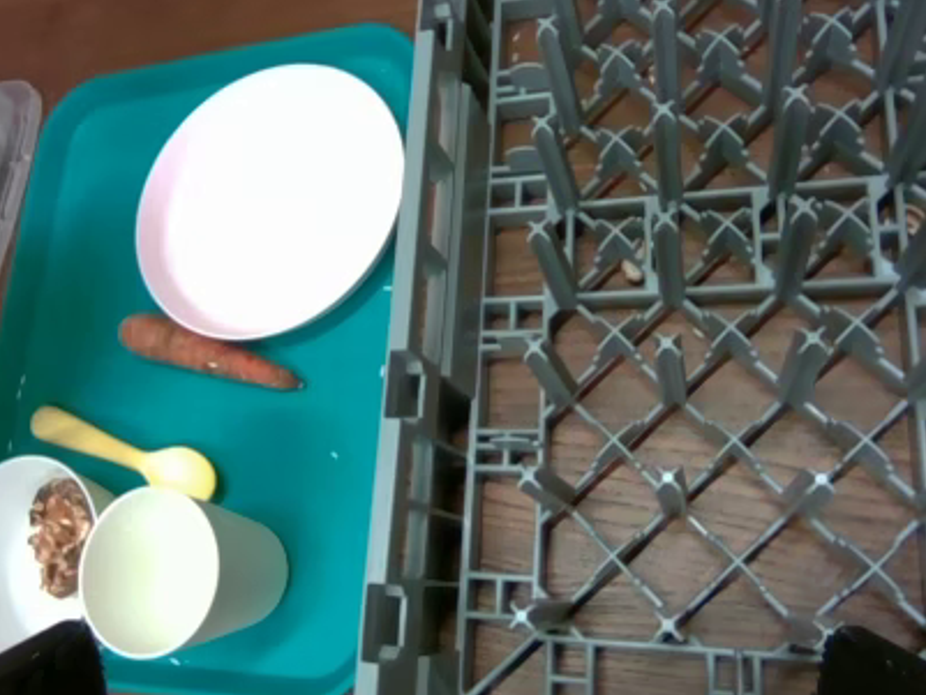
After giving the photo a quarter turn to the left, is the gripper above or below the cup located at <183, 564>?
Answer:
above
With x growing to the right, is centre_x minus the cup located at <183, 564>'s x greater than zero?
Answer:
yes
